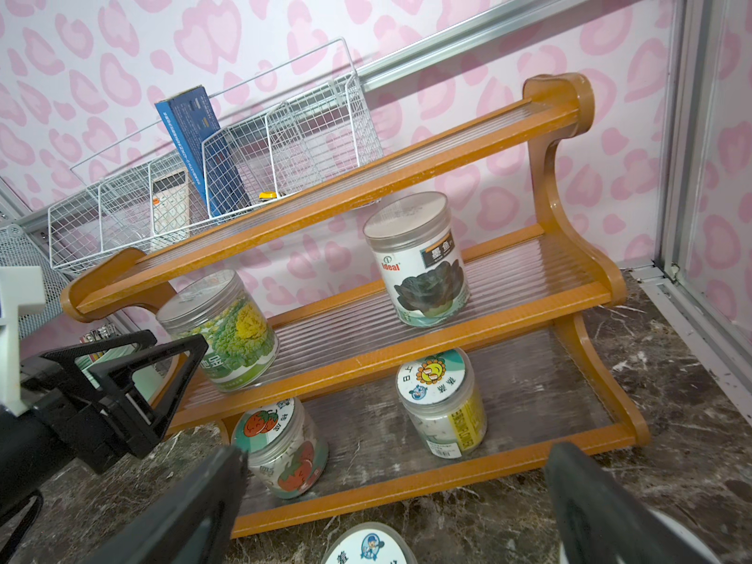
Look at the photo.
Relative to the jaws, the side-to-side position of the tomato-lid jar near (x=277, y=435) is 0.13 metres left.
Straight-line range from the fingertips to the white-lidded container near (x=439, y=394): 0.23 metres.
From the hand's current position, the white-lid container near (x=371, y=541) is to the left.
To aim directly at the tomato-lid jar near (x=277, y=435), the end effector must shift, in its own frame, down.
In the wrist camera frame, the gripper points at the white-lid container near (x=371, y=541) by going down.
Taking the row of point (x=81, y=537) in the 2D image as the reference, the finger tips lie above it.
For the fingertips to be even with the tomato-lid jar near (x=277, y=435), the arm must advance 0.18 metres.
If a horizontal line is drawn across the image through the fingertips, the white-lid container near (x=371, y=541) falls below it.
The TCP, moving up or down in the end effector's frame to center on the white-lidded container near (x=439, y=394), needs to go 0.15 metres down.
